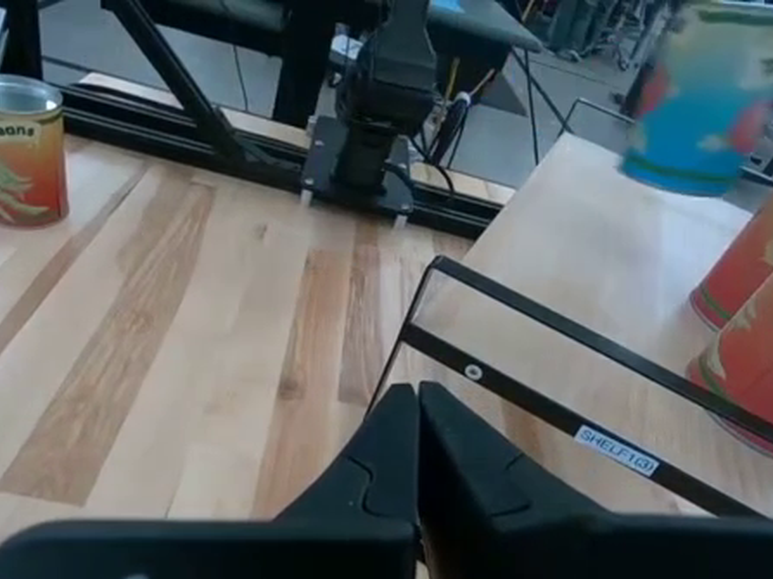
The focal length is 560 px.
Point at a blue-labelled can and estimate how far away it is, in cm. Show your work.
Location: (732, 45)
Opposite edges: (657, 61), (769, 115)
Size in pixels = √((769 − 657)² + (115 − 61)²) = 124 px
True size ≈ 6.7 cm
Depth = focal length × true size / size in pixels = 560 × 6.7 / 124 = 30.3 cm
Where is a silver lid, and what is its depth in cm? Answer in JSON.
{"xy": [0, 94], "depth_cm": 41.9}
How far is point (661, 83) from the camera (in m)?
0.322
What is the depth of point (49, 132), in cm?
42.8
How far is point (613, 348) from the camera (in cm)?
25.2
